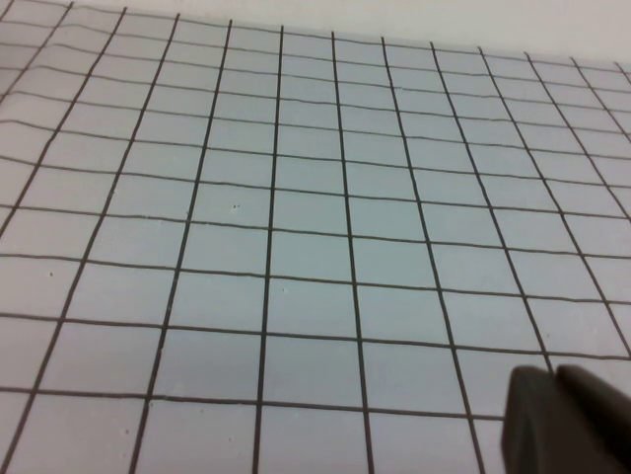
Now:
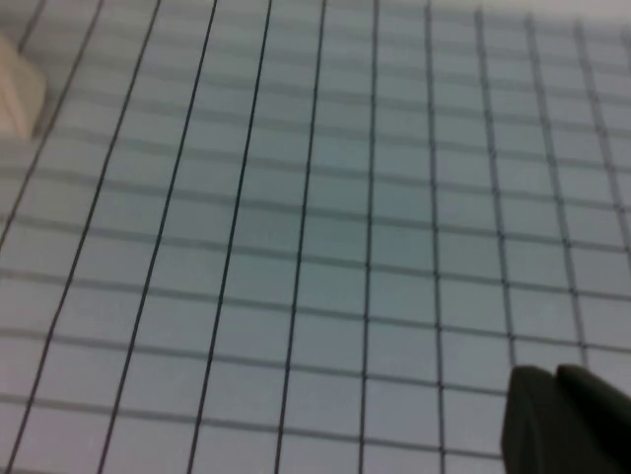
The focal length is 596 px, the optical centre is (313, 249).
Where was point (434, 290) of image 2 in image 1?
[429, 257]
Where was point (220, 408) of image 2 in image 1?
[179, 384]
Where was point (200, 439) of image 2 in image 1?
[151, 417]
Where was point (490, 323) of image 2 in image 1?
[499, 285]
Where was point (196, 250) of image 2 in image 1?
[149, 223]
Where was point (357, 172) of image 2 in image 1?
[329, 158]
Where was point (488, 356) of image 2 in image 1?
[504, 317]
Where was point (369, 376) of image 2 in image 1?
[365, 340]
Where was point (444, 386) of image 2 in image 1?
[456, 347]
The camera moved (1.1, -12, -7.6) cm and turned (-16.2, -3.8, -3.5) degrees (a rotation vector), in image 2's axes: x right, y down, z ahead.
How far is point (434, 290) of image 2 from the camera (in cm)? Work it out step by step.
In image 1: (429, 257)
Lens distortion: small
Without the rotation = (429, 257) rotated by (16.2, 3.8, 3.5) degrees = (480, 92)
Disparity in y = 92 − 290 = -198 px
Pixels from centre = 92 − 249 = -157 px
Depth = (focal length × move down − pixels from centre × move ahead) / disparity = (596 × (-12) − (-157) × (-7.6)) / (-198) = (-7152 − 1193.2) / (-198) = -8345.2 / (-198) = 42.1 cm
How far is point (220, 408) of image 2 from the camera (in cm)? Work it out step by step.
In image 1: (179, 384)
Lens distortion: small
Without the rotation = (179, 384) rotated by (16.2, 3.8, 3.5) degrees = (220, 206)
Disparity in y = 206 − 408 = -202 px
Pixels from centre = 206 − 249 = -43 px
Depth = (focal length × move down − pixels from centre × move ahead) / disparity = (596 × (-12) − (-43) × (-7.6)) / (-202) = (-7152 − 326.8) / (-202) = -7478.8 / (-202) = 37.0 cm
